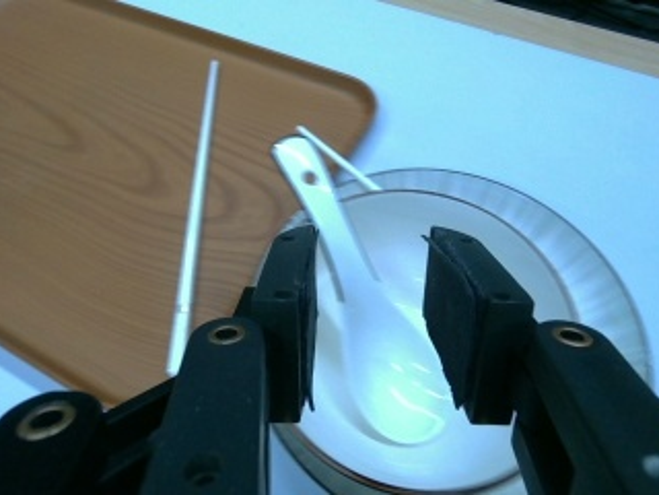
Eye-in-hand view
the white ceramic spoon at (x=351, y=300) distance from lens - 18.3 cm
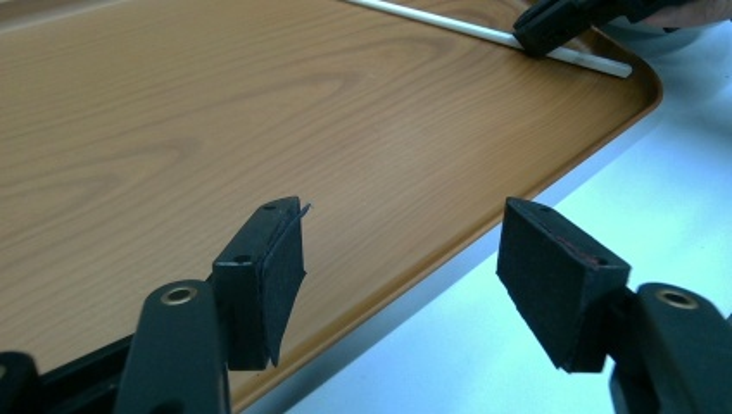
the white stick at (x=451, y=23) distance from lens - 26.2 cm
